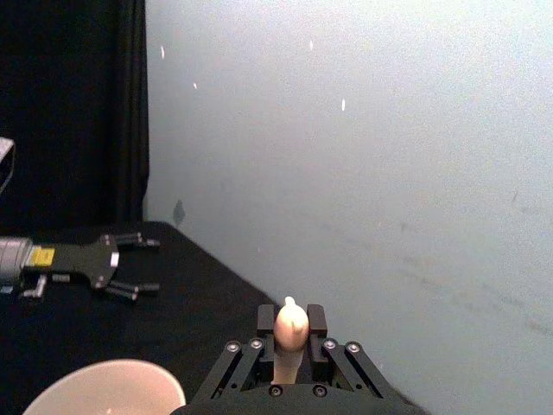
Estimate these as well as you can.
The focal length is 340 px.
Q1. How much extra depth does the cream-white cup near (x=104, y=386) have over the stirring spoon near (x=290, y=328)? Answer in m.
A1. About 0.192 meters

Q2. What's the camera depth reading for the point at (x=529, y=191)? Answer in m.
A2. About 0.330 meters

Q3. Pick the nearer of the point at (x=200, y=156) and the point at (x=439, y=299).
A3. The point at (x=439, y=299)

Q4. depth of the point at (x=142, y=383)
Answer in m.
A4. About 0.344 meters

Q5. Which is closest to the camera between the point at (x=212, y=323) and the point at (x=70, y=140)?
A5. The point at (x=212, y=323)

